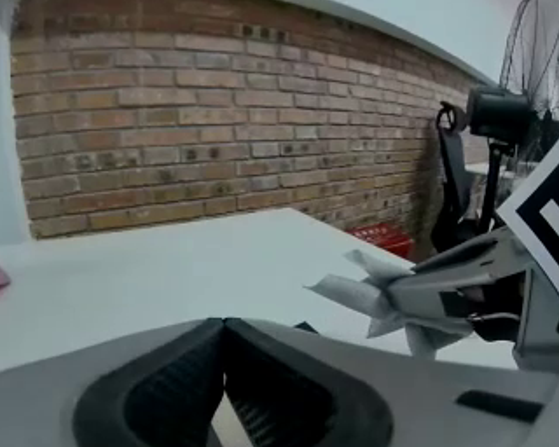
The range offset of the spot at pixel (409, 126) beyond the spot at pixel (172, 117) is 66 cm.
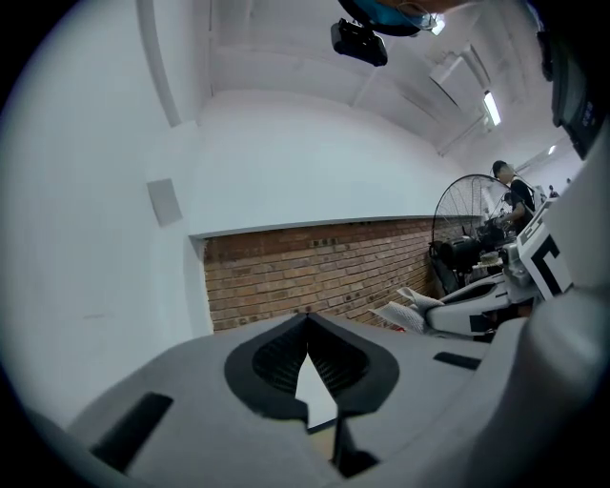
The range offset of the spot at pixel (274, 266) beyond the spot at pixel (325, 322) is 78 cm.
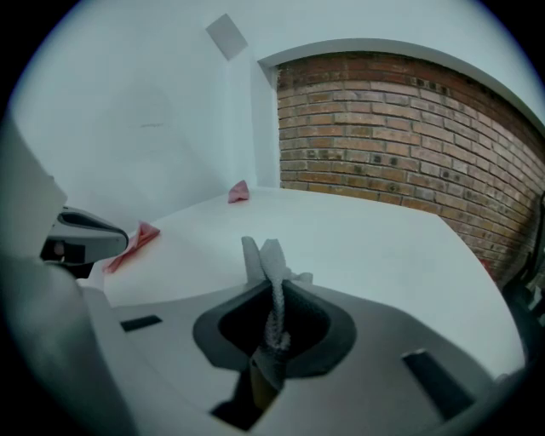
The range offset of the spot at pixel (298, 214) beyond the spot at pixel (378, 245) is 12 cm.
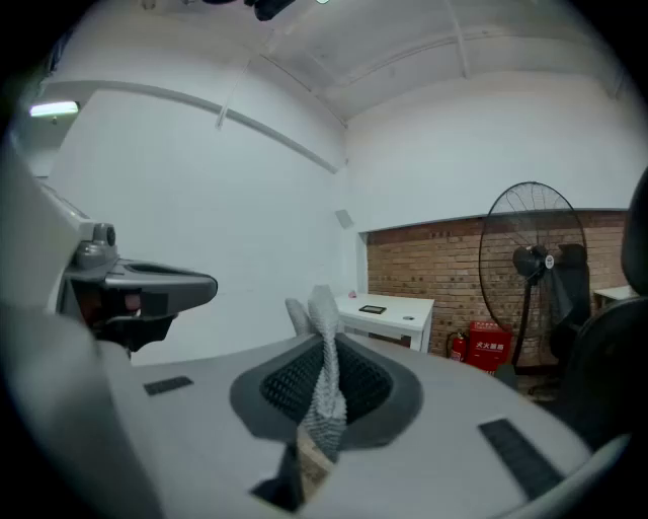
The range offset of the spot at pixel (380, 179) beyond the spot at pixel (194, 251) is 78 cm.
